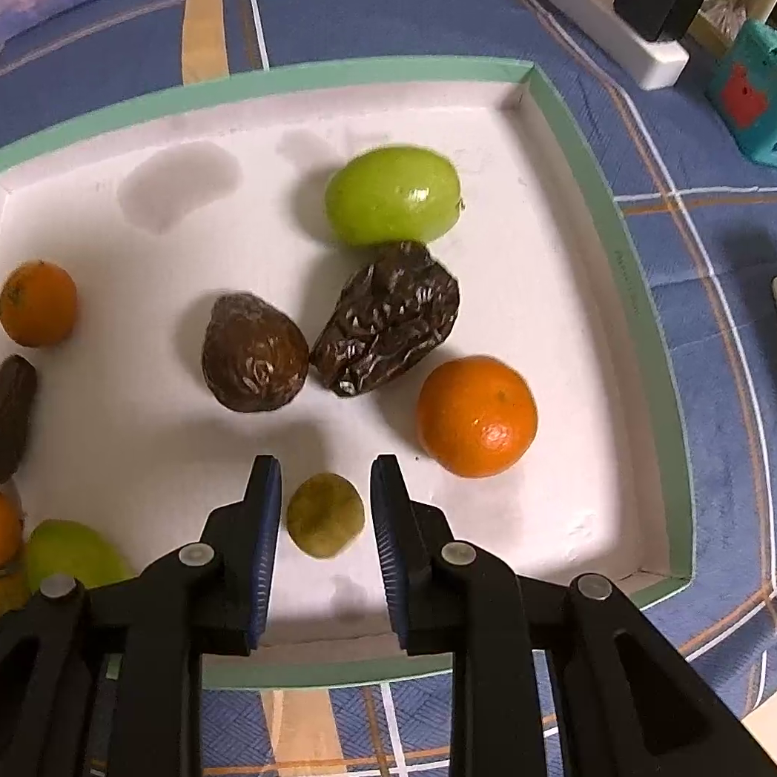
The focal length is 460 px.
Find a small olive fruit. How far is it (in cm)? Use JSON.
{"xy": [324, 514], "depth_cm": 12.9}
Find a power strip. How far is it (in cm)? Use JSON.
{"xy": [612, 24], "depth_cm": 19.0}
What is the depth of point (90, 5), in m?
0.257
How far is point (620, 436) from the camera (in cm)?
14.3
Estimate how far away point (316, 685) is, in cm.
10.3
